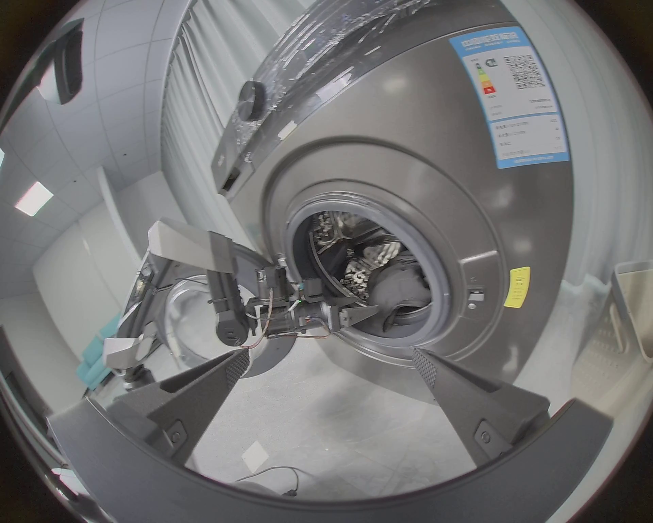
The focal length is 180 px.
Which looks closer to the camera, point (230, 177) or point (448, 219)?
point (448, 219)

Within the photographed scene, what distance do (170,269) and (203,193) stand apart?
191.3cm

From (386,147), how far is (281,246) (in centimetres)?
29.8

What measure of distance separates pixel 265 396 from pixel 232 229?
1.60 meters

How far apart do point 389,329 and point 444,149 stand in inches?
13.89

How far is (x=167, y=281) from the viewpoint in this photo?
0.35 metres

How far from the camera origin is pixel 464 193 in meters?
0.12

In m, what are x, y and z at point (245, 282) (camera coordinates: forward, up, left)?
(0.395, -0.049, 0.194)

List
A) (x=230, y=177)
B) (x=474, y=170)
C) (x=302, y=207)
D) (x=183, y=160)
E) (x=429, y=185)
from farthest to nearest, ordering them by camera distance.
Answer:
(x=183, y=160) > (x=230, y=177) > (x=302, y=207) > (x=429, y=185) > (x=474, y=170)

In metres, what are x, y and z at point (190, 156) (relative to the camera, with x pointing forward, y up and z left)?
(1.463, 1.156, 1.497)

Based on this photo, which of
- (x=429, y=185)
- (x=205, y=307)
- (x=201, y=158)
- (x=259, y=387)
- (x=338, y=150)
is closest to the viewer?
(x=429, y=185)

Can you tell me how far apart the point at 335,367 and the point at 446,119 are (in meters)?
0.80

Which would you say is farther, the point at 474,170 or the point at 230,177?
the point at 230,177

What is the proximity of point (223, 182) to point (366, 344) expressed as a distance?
51.2cm

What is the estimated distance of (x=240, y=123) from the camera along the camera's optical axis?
224 mm

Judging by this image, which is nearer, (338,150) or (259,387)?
(338,150)

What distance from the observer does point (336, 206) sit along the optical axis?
0.22m

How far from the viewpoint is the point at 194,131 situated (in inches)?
46.22

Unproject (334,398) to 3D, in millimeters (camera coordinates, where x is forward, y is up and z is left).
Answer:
(551, -502, -28)

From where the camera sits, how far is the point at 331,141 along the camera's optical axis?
0.17m

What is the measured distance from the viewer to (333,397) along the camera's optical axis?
0.55m

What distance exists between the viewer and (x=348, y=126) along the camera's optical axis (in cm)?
14.8

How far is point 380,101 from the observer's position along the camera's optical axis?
4.62 inches
